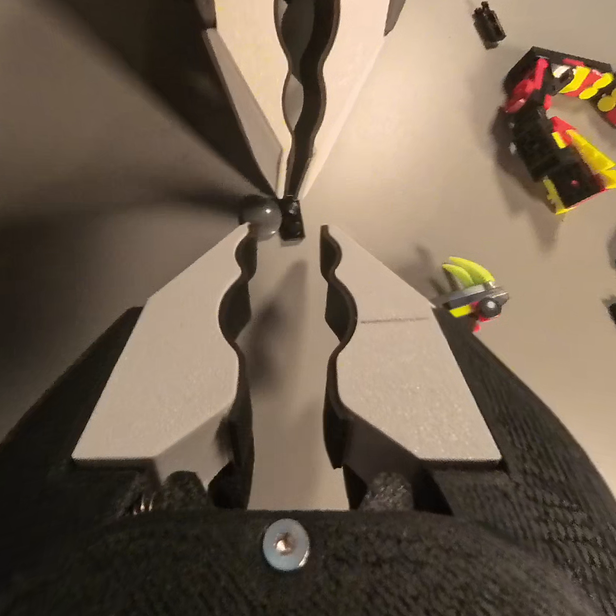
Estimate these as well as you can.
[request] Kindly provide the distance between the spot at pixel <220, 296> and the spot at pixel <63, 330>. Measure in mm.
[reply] Looks like 73 millimetres.
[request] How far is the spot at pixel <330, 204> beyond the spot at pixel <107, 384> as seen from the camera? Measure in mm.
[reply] Around 92 millimetres deeper.
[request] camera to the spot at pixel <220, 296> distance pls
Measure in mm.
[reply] 98 millimetres from the camera.
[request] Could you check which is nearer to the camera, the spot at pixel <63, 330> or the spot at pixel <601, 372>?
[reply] The spot at pixel <63, 330> is closer.
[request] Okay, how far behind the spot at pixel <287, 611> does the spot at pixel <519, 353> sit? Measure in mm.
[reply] 137 millimetres, approximately.
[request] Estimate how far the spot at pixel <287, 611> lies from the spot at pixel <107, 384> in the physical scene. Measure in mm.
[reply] It comes to 49 millimetres.
